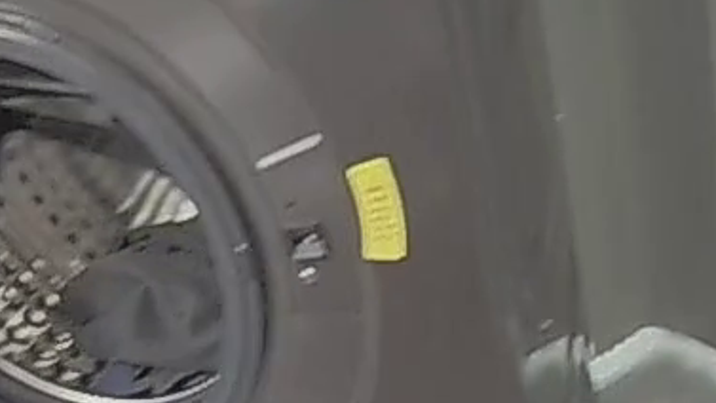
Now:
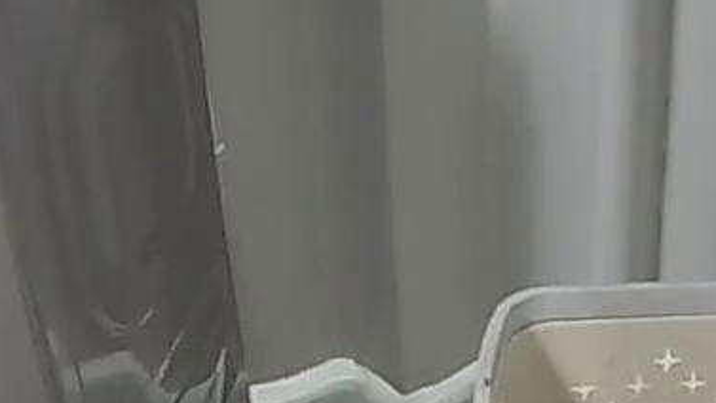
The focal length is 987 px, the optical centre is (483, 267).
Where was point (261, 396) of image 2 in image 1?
[596, 372]
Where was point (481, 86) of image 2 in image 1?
out of view
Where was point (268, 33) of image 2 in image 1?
out of view
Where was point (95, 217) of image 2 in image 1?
[524, 204]
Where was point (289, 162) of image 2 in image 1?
[600, 125]
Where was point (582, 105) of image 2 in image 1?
out of view
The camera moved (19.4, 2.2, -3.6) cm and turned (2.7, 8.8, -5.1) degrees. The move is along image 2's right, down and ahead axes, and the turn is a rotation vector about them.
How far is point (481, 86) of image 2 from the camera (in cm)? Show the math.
Same point in image 1: out of view, so can't triangulate
Depth ~ 110.6 cm
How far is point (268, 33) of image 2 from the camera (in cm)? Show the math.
Same point in image 1: out of view, so can't triangulate
Depth ~ 103.9 cm
